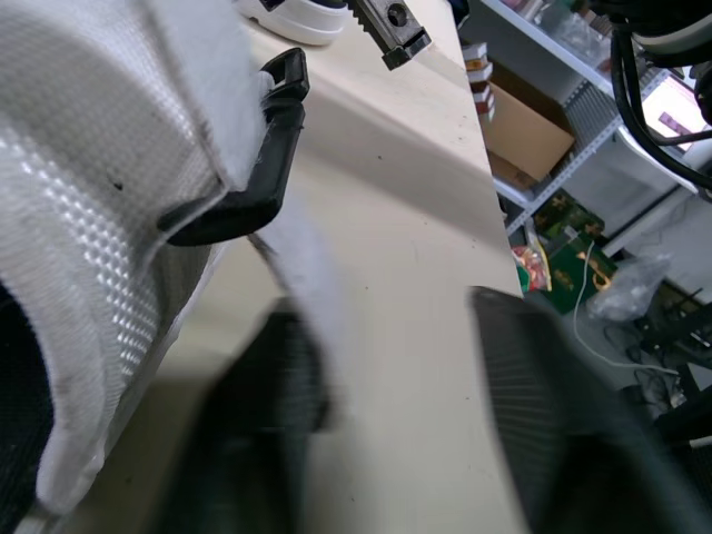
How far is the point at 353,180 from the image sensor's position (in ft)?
0.621

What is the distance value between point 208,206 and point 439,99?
0.920ft

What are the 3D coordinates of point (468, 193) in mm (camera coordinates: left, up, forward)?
(-60, 40, 236)

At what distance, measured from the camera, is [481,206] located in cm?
23.3

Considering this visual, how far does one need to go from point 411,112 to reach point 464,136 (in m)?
0.042

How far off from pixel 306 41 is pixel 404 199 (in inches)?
4.83

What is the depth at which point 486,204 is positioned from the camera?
237mm

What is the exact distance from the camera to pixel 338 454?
0.108m

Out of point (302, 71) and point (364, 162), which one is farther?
point (364, 162)

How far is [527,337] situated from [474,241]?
0.456 feet

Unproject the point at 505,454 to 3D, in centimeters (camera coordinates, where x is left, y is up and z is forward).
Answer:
(-2.5, -3.2, 7.5)

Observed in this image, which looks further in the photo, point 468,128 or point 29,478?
point 468,128

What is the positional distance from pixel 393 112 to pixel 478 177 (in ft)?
0.203

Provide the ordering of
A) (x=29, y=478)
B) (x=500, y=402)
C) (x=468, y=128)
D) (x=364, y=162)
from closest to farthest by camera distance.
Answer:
(x=29, y=478) → (x=500, y=402) → (x=364, y=162) → (x=468, y=128)

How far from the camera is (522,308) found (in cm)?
8.2

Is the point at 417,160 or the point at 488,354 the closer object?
the point at 488,354

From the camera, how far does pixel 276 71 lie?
0.106 m

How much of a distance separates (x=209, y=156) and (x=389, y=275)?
10.9cm

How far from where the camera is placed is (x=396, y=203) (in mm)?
195

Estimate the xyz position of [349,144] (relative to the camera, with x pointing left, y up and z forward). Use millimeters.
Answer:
(4, 58, 207)

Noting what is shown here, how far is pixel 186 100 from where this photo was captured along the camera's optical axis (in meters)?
0.059

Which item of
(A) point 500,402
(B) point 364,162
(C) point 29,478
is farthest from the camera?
(B) point 364,162

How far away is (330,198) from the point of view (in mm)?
173
